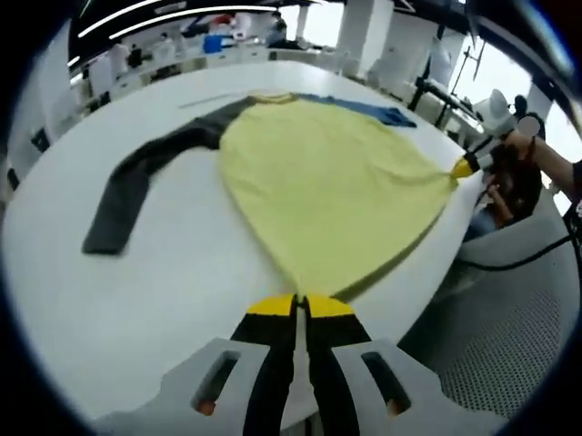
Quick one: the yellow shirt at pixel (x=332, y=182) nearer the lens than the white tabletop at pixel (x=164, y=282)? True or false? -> false
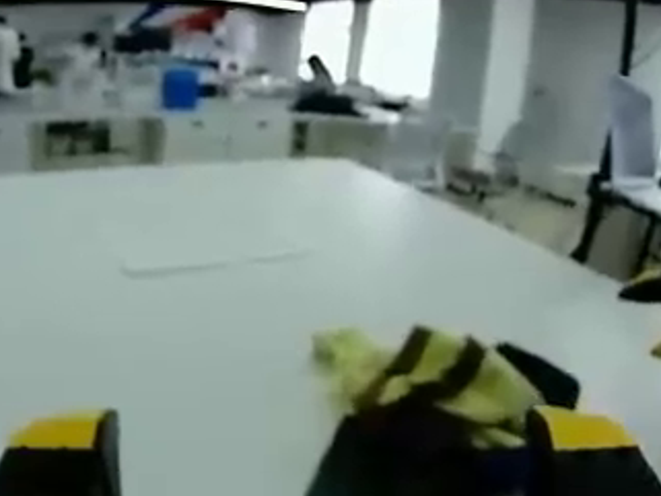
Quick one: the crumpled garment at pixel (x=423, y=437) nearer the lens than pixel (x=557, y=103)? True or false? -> true
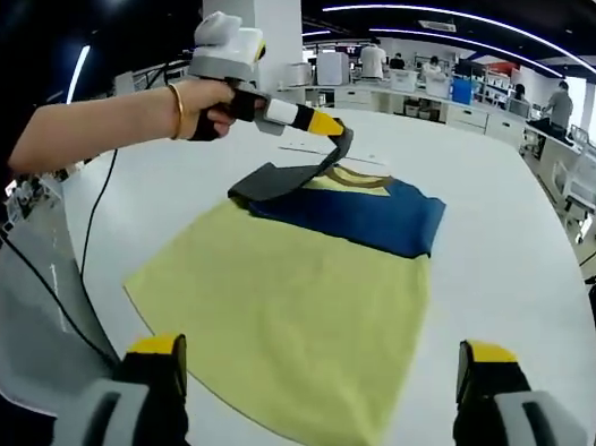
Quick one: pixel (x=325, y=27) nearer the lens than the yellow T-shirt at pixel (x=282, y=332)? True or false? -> false
